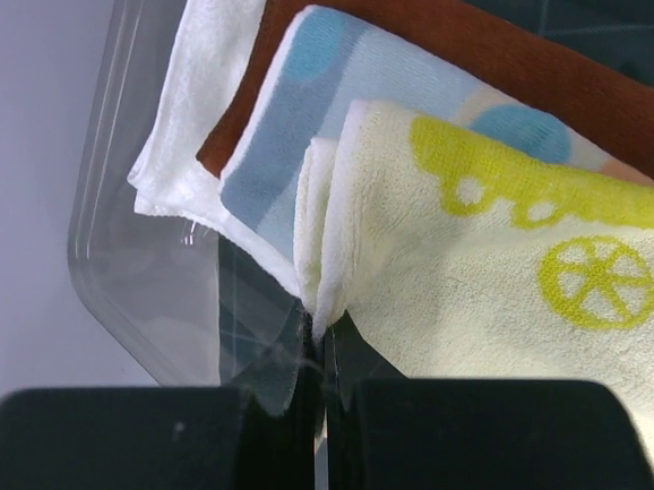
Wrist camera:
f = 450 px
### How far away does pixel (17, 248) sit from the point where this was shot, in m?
Depth: 0.294 m.

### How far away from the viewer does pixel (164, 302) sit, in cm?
That's 38.0 cm.

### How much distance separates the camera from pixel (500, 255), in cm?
It's 14.4 cm away.

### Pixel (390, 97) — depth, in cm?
Close to 21.4 cm.

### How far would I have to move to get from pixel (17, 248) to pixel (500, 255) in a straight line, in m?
Around 0.302 m.

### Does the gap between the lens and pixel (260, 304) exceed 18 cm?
yes

